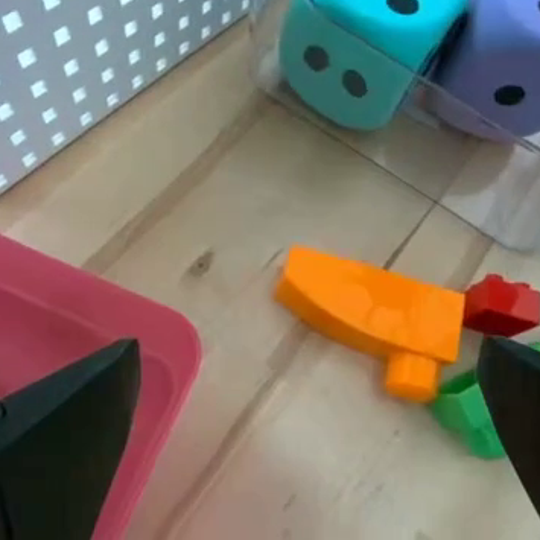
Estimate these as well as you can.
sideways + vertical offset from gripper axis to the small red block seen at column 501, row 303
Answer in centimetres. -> right: 11.2 cm; down: 4.9 cm
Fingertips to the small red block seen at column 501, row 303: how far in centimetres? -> 18.6 cm
